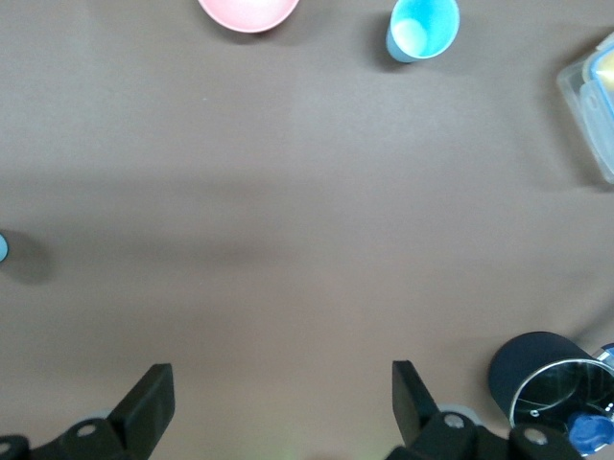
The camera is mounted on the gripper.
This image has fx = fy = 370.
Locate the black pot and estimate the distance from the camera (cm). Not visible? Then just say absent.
(547, 388), 59.2 centimeters

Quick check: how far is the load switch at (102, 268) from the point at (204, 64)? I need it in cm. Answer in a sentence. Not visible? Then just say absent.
absent

